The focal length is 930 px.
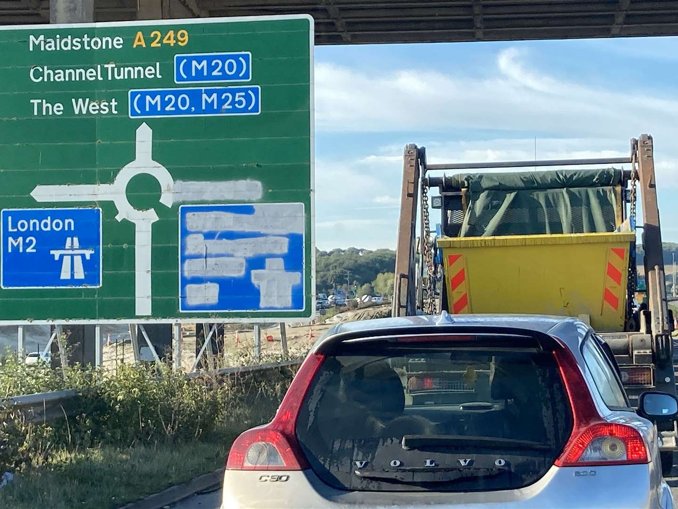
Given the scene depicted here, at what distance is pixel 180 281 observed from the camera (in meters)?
11.4

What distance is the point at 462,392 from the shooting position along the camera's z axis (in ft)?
14.0

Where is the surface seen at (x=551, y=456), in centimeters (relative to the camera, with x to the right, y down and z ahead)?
(81, 77, 355)

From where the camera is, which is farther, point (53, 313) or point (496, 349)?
point (53, 313)

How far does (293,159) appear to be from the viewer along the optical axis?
446 inches

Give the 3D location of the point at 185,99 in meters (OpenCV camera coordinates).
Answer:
(-1.89, -1.91, 11.44)

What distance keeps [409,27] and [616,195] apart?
12214mm

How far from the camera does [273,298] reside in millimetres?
11274

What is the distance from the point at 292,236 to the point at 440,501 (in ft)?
25.8

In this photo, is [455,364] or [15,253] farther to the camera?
[15,253]

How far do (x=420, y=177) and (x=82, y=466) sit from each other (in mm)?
5651

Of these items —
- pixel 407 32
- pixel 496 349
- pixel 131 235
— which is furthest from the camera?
pixel 407 32

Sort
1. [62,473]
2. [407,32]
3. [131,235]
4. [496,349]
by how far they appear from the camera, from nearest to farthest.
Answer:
[496,349], [62,473], [131,235], [407,32]

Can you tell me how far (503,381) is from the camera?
12.7 ft

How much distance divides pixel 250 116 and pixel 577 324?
301 inches

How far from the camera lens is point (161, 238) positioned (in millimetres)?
11338

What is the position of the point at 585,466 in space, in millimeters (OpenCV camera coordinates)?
(923, 794, 3492)

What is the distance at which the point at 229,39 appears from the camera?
37.9 feet

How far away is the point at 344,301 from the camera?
242 feet

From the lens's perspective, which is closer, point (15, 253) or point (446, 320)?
point (446, 320)

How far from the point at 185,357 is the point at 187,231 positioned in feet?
41.0

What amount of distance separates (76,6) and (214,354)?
18.4 ft

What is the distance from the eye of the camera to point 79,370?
413 inches
